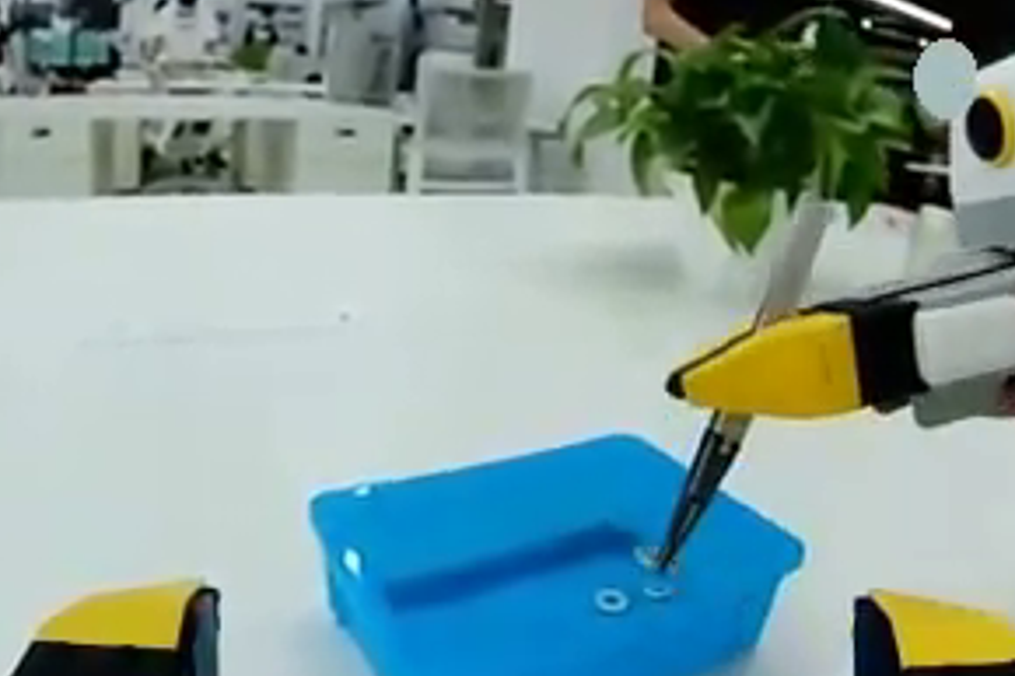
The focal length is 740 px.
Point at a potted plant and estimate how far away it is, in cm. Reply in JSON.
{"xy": [796, 113], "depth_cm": 72.9}
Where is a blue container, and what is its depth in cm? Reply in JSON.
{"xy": [477, 579], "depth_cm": 30.4}
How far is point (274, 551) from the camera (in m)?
0.308
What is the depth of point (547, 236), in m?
1.039
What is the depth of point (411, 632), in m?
0.267
